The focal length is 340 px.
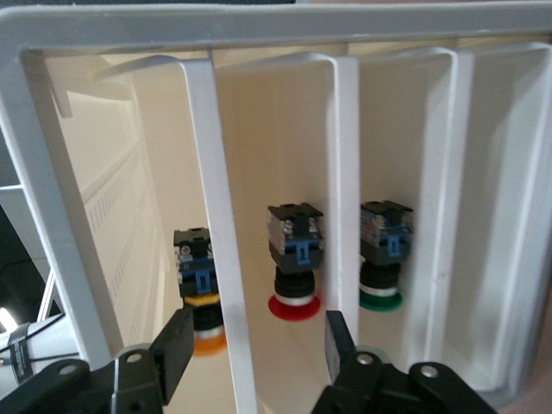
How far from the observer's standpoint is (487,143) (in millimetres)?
236

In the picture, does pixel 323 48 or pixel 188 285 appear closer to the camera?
pixel 323 48

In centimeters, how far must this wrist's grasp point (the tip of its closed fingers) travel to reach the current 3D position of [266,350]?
16.7

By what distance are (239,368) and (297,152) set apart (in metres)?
0.138

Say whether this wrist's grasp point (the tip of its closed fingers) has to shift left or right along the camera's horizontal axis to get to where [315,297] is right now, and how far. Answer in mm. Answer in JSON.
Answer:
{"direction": "right", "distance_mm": 37}

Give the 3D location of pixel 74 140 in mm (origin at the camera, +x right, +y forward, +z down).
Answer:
(-96, 157, -33)

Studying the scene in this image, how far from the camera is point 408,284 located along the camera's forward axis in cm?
24.2

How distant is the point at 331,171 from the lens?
0.176 m

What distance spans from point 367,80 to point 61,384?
0.779 ft

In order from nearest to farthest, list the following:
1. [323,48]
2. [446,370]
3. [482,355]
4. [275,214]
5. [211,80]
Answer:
[446,370] → [211,80] → [323,48] → [275,214] → [482,355]

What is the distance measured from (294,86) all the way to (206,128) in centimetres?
9.8

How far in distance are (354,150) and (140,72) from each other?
102 millimetres

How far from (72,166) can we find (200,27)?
0.078 meters

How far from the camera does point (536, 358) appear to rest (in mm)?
250

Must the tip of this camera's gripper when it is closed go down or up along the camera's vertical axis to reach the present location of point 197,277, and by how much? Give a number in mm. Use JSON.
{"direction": "up", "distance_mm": 23}

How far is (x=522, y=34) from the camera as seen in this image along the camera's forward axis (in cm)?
17.3

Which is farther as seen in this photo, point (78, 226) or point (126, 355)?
point (78, 226)

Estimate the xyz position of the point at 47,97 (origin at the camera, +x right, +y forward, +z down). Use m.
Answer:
(-0.086, 0.122, -0.042)

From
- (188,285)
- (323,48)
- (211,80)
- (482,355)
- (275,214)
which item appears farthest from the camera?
(482,355)

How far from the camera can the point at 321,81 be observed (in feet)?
0.551

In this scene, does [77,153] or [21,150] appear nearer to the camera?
[21,150]

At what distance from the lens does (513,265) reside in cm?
23.2

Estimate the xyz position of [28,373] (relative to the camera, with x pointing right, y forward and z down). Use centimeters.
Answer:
(-31.5, 41.8, 20.5)

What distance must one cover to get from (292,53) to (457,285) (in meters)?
0.239

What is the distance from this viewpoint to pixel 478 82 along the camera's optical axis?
0.231 m

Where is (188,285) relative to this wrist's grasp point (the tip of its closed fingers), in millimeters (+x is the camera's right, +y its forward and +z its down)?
(-43, 34, -18)

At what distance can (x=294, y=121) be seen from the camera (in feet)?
0.738
